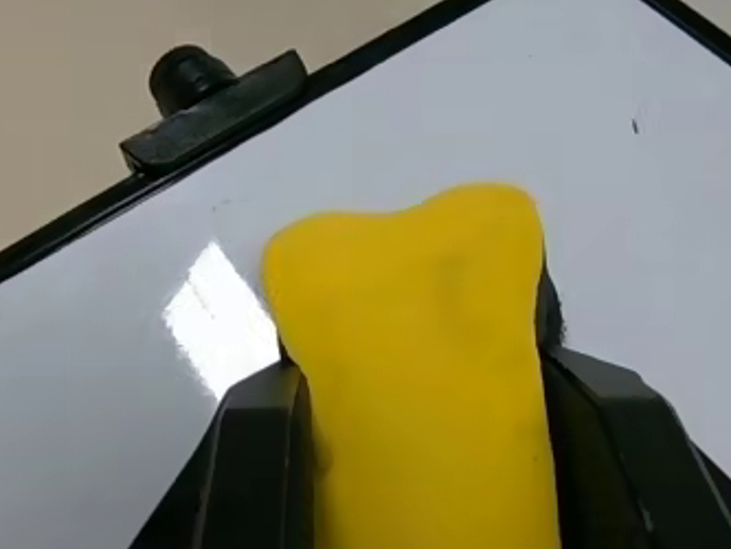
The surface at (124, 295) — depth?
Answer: 126 millimetres.
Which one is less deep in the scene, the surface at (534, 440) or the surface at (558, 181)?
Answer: The surface at (534, 440).
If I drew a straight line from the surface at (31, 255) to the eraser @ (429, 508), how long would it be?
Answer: 76 millimetres.
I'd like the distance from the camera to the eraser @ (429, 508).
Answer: 83 millimetres.
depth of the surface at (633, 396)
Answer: 84 millimetres.
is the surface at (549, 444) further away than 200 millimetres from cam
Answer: No.
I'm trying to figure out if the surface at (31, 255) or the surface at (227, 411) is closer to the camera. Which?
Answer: The surface at (227, 411).
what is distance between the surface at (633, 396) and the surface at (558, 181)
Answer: 60 millimetres.
